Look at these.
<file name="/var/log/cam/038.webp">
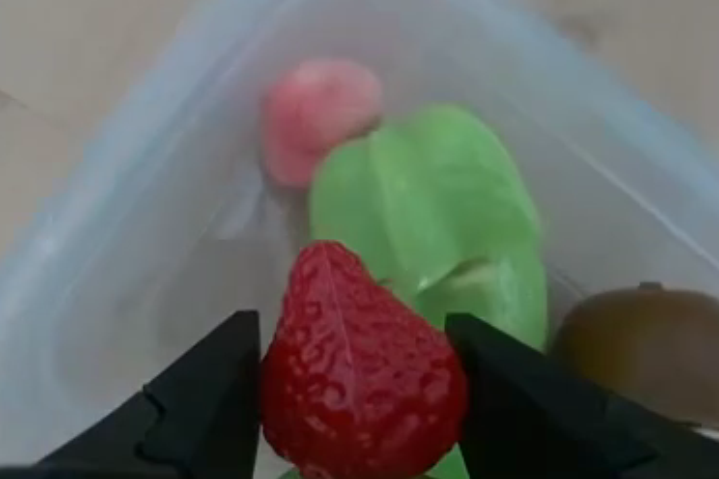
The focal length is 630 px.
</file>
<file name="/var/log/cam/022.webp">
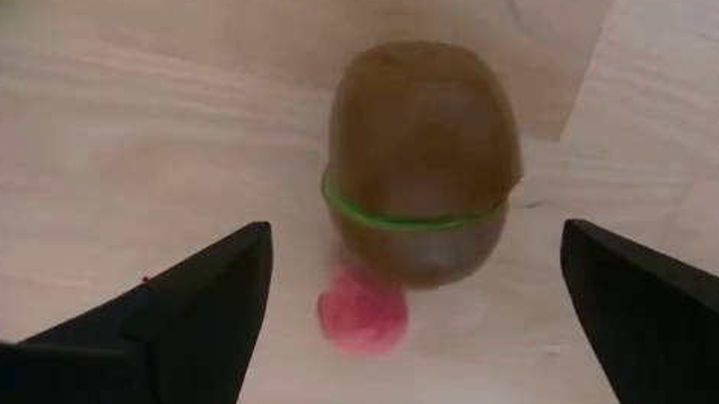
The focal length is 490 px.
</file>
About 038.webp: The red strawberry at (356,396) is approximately 2.9cm in width.
